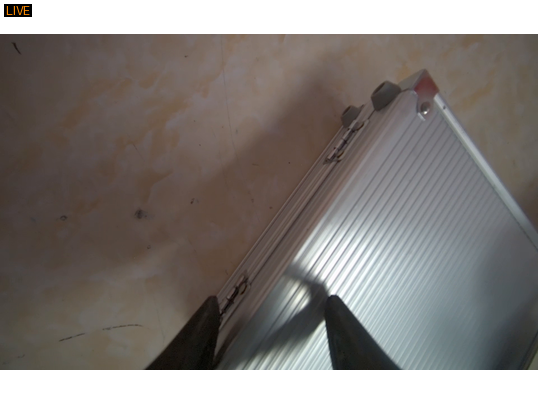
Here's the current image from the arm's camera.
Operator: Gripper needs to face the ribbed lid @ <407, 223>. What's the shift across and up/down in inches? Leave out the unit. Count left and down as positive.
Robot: (-3.0, -1.2)
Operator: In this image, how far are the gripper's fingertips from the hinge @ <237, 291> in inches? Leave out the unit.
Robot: 0.8
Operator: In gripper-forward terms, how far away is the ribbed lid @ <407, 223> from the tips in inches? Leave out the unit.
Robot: 0.9
